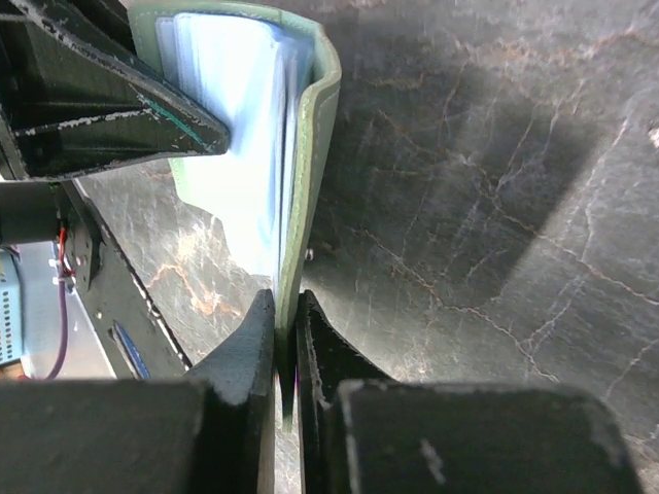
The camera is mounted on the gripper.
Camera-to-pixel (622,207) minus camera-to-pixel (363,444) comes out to 7.7 cm.
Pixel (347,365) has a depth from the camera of 8.5 cm.
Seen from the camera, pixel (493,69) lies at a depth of 12.5 cm.
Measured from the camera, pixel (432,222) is 14.4 cm away.
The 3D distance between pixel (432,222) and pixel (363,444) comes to 11.9 cm.
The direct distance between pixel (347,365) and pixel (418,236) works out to 7.4 cm.
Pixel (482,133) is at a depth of 12.9 cm.
